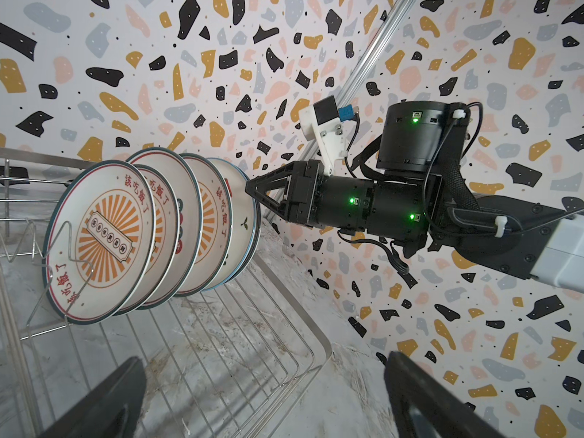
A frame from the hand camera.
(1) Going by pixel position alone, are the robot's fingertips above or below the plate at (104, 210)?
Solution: Below.
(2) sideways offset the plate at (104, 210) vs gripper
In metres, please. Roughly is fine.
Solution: 0.20 m to the left.
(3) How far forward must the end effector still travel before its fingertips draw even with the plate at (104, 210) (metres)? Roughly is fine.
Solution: About 0.21 m.
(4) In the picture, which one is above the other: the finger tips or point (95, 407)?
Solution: The finger tips.
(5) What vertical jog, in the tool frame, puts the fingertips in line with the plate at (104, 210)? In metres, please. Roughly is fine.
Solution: 0.03 m down.
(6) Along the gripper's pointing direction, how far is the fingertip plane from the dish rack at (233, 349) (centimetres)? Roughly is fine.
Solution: About 21 cm.
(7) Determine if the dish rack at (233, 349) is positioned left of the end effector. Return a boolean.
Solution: True
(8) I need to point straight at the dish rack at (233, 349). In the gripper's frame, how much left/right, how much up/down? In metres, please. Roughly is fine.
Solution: 0.05 m to the left, then 0.25 m down.
